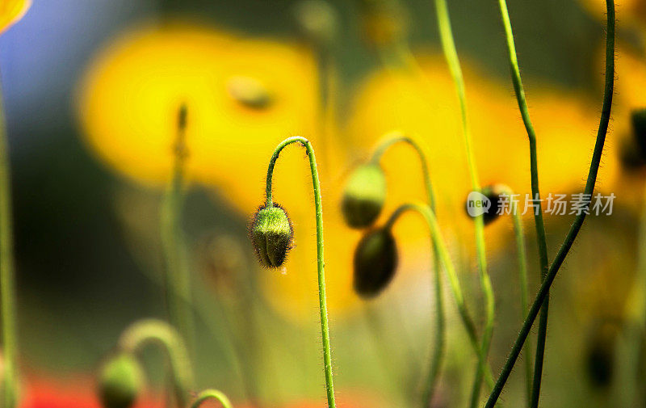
Is the width of the seed pod at (375, 262) above 2.3 cm? Write 1 for yes and 0 for no. Answer: 0
How big is the seed pod at (375, 262) along its longest side? Answer: Roughly 1.9 cm.
